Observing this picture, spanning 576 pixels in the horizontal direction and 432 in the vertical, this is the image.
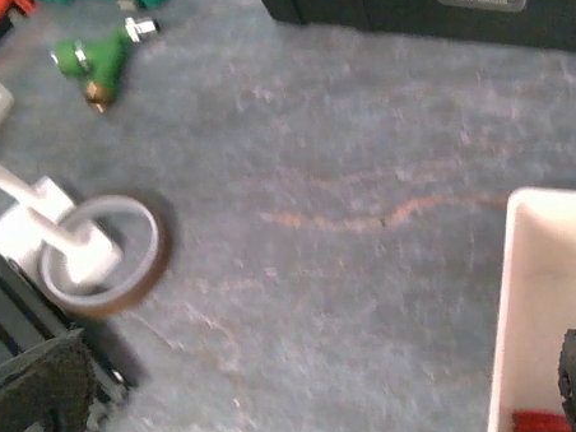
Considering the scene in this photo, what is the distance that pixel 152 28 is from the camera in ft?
1.651

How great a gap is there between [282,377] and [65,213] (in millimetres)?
214

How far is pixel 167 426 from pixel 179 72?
0.311 m

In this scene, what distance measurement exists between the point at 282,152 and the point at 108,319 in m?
0.170

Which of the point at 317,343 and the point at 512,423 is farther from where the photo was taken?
the point at 317,343

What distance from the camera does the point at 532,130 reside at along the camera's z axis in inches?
12.03

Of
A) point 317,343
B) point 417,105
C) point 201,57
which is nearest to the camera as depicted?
point 317,343

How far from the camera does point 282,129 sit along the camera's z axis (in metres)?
0.383

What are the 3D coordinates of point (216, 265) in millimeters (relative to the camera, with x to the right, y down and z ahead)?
(-49, 33, 342)

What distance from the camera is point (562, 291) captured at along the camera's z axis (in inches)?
9.86

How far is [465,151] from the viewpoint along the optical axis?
1.035 ft

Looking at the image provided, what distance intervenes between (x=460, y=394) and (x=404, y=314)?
0.165ft

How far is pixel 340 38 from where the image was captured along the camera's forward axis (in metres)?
0.410

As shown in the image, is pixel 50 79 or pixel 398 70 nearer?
pixel 398 70

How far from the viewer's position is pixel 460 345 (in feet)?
0.855

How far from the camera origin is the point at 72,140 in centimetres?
47.2

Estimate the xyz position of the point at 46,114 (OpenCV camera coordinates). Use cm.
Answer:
(-24.8, -10.5, 51.1)

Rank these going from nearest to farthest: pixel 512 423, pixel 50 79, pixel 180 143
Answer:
pixel 512 423, pixel 180 143, pixel 50 79

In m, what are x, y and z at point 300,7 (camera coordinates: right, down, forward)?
(0.010, -0.177, 0.409)

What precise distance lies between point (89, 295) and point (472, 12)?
1.095ft

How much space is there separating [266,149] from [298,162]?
3.2cm

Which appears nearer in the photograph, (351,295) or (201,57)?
(351,295)

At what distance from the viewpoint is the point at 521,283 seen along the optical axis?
9.43 inches
